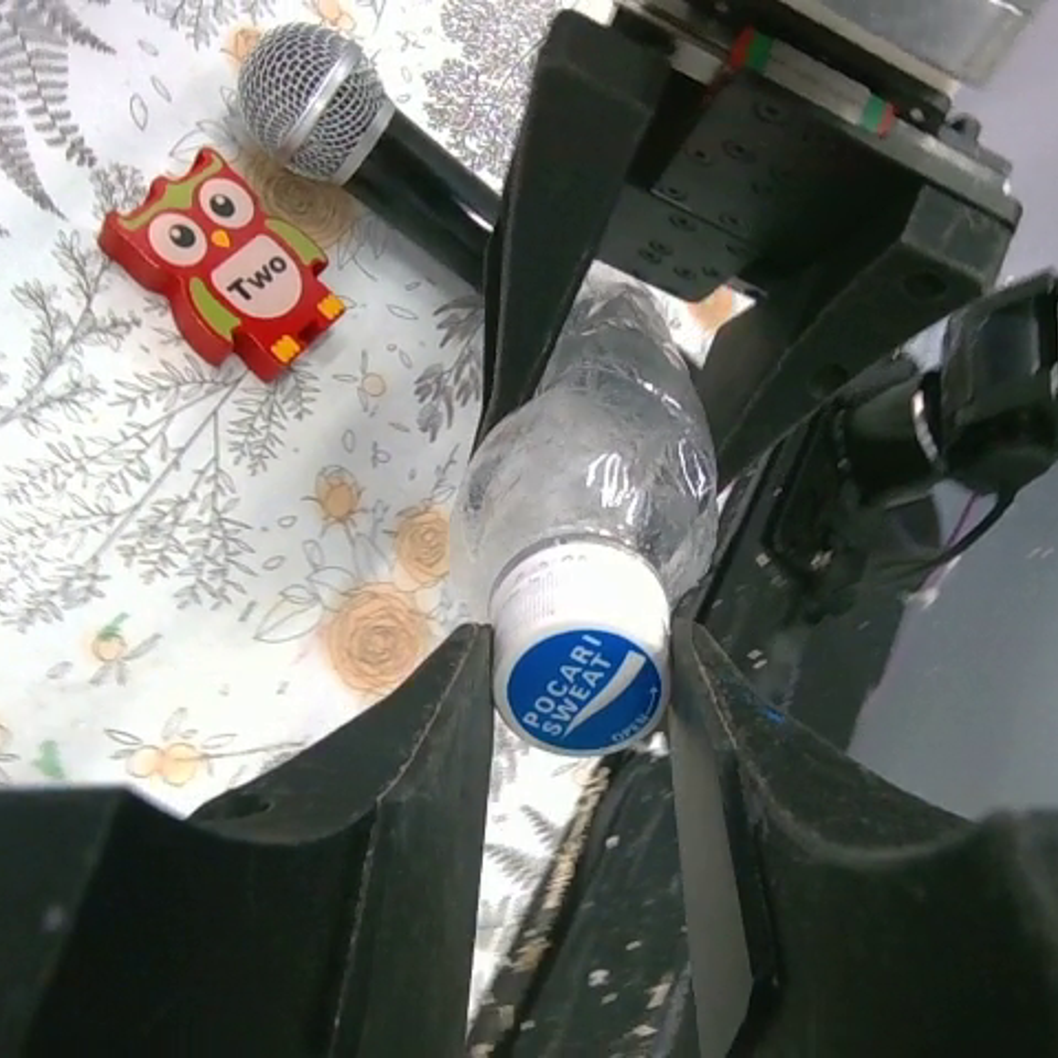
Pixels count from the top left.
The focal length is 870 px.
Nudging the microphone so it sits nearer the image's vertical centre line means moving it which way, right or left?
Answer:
right
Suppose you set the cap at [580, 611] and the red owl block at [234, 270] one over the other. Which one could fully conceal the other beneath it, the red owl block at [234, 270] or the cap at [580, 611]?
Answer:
the red owl block
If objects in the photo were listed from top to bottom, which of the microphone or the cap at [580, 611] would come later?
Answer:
the cap
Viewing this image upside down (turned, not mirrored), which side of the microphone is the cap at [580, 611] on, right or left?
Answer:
left
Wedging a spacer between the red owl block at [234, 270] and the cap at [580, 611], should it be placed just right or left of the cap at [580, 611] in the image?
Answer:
left
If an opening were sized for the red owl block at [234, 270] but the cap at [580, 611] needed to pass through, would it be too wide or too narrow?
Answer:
too wide
